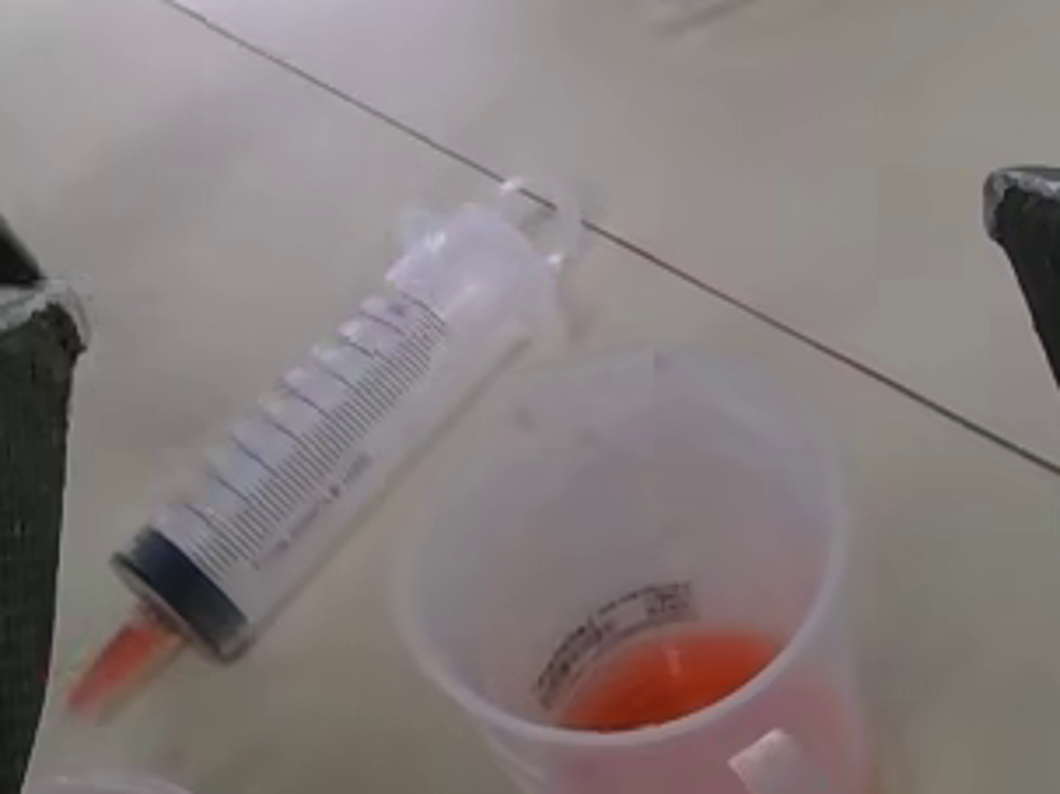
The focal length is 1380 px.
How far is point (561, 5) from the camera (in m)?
0.509
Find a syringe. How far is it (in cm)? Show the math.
Location: (467, 295)
Endpoints: (68, 700), (552, 204)
Span in pixels = √((552 - 68)² + (700 - 204)²) = 693 px
Actual span ≈ 19.7 cm
Depth = focal length · actual span / span in pixels = 1380 · 19.7 / 693 = 39.2 cm
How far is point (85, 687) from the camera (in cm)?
33.6
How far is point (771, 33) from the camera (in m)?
0.457
